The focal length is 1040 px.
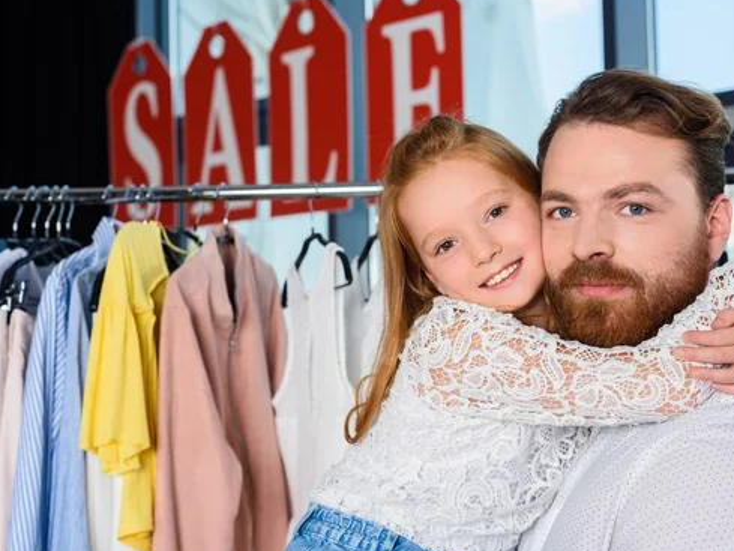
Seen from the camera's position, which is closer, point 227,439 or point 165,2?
point 227,439

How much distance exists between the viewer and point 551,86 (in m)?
3.52

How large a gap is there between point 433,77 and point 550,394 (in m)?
2.20

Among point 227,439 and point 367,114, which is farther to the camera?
point 367,114

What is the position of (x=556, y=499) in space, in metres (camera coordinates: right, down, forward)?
(0.27, 0.31, 1.45)

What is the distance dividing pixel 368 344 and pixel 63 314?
633 millimetres

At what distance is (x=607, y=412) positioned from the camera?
1388mm

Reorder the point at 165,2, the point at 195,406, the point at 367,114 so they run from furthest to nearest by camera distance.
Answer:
1. the point at 165,2
2. the point at 367,114
3. the point at 195,406

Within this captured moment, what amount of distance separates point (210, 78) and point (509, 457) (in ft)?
10.1

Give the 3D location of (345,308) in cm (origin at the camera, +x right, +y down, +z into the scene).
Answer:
(-5, 7, 225)

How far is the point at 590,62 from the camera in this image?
3454 mm

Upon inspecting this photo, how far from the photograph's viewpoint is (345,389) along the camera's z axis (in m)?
2.16

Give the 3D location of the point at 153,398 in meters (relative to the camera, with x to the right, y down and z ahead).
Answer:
(-0.44, 0.25, 2.14)

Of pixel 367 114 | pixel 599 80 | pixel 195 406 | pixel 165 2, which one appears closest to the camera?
pixel 599 80

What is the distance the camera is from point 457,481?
1.68 metres

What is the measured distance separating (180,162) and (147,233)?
242 centimetres

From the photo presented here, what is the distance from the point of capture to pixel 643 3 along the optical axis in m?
3.25

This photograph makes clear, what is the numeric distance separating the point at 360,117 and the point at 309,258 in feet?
2.15

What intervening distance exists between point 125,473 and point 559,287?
1.00 metres

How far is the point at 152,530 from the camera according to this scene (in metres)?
2.07

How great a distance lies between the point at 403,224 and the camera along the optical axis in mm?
1934

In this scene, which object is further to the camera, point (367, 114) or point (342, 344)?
point (367, 114)

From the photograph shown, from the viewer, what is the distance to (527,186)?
185cm
